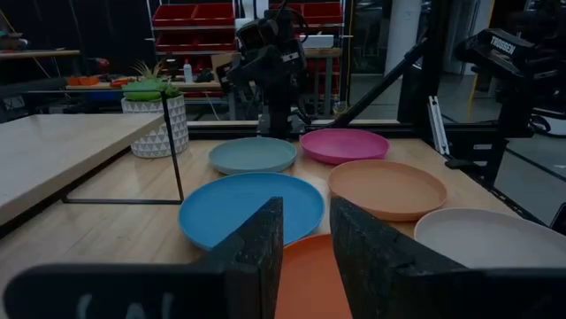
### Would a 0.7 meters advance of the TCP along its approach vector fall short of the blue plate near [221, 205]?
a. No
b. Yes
a

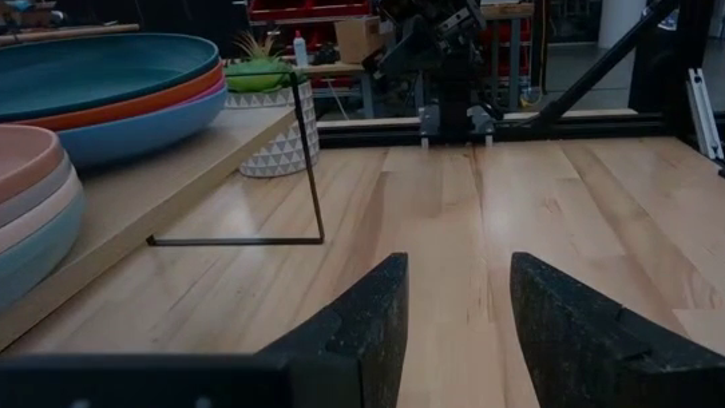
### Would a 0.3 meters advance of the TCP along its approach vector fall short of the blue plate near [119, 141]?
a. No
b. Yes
a

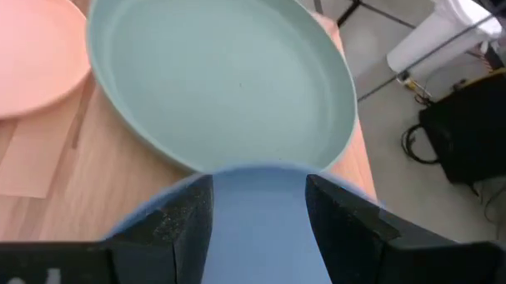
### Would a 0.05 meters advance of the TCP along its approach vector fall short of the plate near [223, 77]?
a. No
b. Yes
b

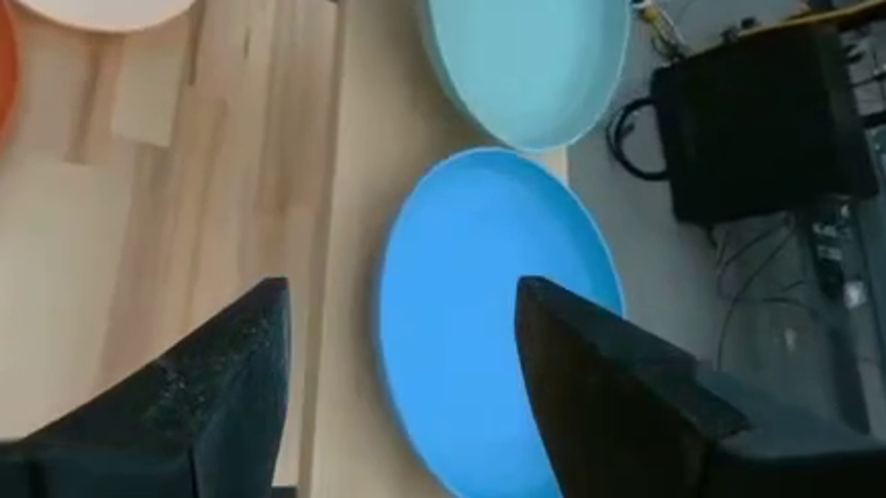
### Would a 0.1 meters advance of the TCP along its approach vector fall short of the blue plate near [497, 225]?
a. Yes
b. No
a

